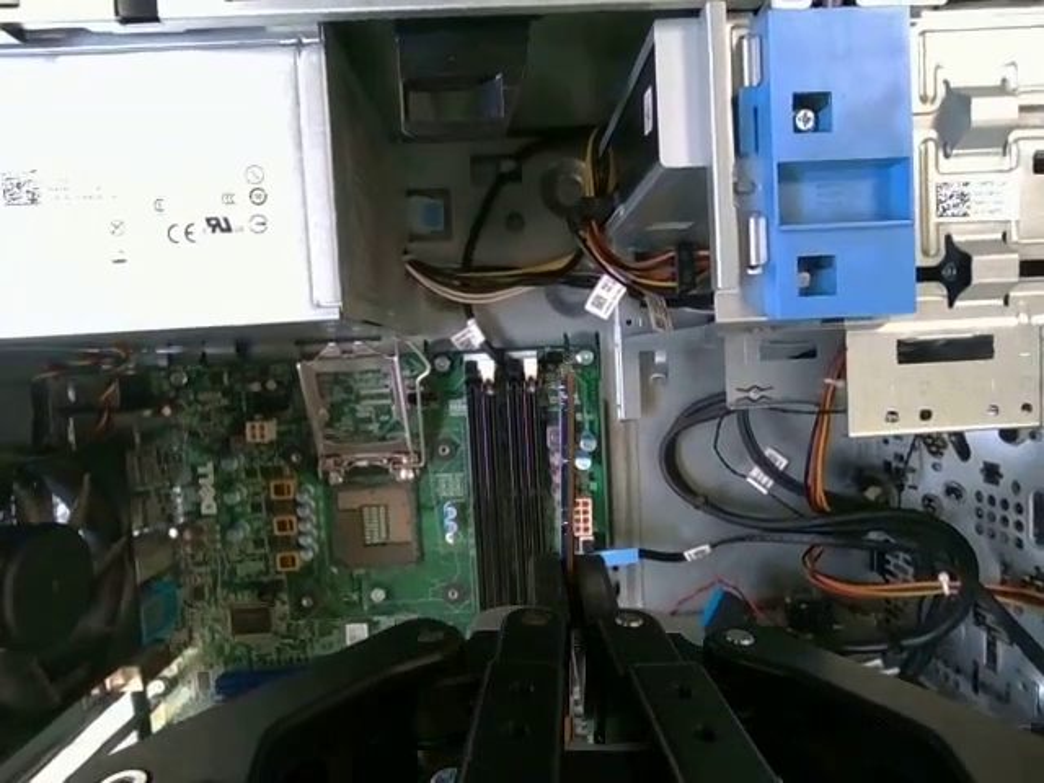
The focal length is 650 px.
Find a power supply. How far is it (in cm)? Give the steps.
Position in the image: (165, 162)
Endpoints: (194, 34), (204, 329)
Size in the image = √((204 - 194)² + (329 - 34)²) = 295 px
Real size ≈ 8.0 cm
Distance from the camera = focal length · real size / size in the image = 650 · 8.0 / 295 = 17.6 cm
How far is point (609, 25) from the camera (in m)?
0.18
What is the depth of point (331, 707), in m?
0.09
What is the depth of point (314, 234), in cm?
17.9
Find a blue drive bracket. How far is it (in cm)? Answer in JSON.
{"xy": [826, 162], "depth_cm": 17.2}
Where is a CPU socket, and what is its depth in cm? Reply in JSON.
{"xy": [379, 526], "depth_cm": 32.8}
